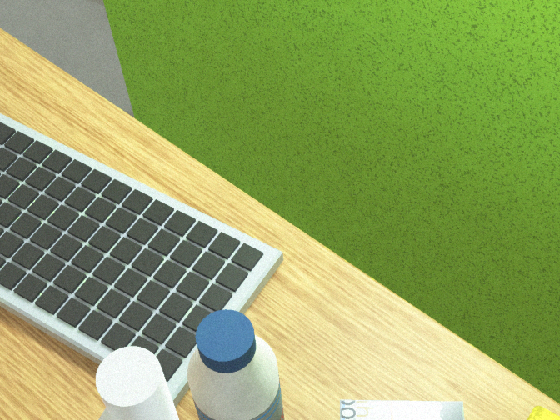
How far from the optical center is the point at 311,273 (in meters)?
0.650

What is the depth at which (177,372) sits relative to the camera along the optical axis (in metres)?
0.595

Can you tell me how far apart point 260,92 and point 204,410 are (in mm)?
554

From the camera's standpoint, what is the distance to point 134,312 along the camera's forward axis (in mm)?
620

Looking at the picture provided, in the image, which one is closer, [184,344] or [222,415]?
[222,415]

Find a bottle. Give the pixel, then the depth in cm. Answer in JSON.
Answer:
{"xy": [233, 371], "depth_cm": 47.9}

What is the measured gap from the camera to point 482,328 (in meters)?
1.013

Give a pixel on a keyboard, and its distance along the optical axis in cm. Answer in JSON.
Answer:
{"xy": [72, 241], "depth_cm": 65.7}

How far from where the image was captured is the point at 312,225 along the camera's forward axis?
3.702ft

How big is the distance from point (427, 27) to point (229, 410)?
39.2 cm

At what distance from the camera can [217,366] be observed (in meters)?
0.475

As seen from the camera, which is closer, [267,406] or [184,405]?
[267,406]

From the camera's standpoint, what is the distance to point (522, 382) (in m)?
0.593

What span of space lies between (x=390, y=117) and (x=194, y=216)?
0.909 feet

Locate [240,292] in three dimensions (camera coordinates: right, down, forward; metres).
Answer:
(-0.026, 0.055, 0.628)

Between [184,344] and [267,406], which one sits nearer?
[267,406]

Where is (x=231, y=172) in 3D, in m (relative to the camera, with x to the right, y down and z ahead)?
(-0.061, -0.048, 1.187)

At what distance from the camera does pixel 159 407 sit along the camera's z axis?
0.869 ft

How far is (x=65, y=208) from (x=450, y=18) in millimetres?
327
